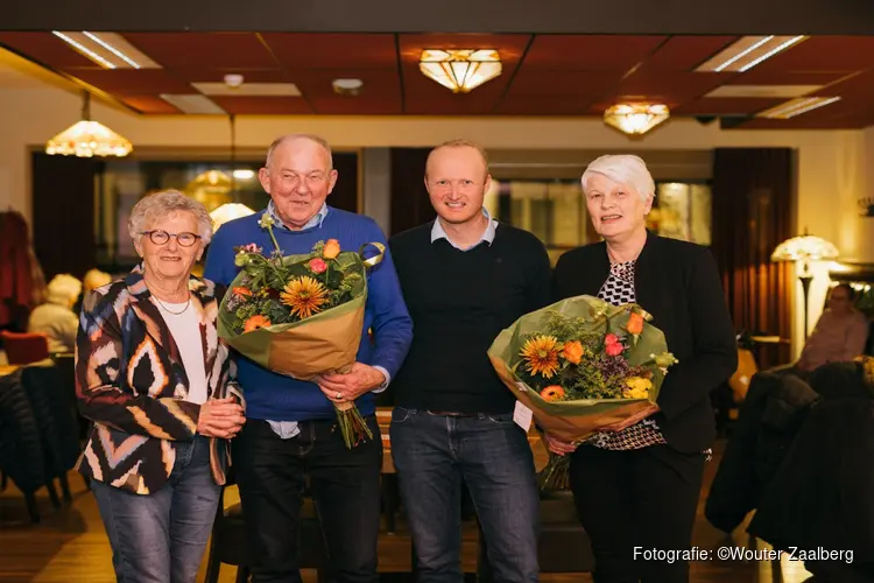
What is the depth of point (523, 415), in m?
2.871
